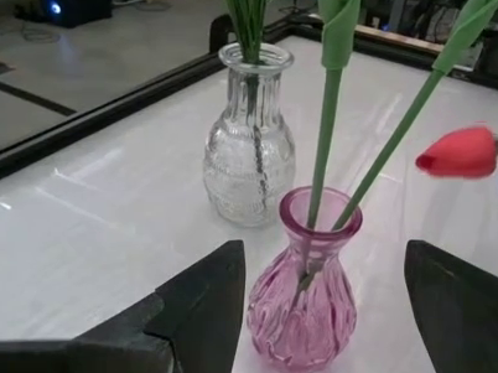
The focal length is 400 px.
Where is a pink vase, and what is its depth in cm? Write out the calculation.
Pixel: (302, 309)
Edges: (259, 278), (348, 284)
Size in the image = √((348 − 259)² + (284 − 278)²) = 89 px
Physical size ≈ 4.7 cm
Distance = focal length × physical size / size in the image = 400 × 4.7 / 89 = 21.1 cm
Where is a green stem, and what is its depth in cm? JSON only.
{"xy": [435, 77], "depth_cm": 14.4}
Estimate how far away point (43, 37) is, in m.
2.76
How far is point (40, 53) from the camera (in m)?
2.55
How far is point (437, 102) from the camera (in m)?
0.58
